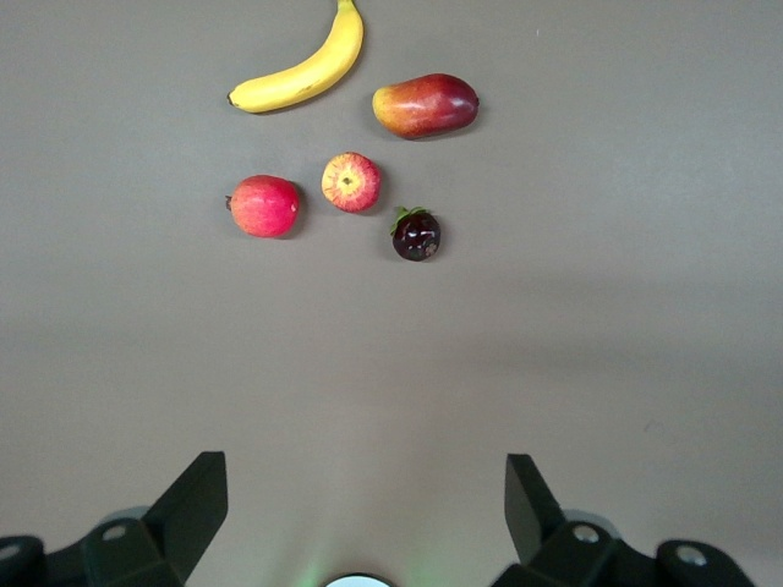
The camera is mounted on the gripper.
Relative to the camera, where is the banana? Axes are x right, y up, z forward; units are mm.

(-111, 267, 550)

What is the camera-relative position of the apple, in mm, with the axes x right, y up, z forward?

(-49, 133, 543)

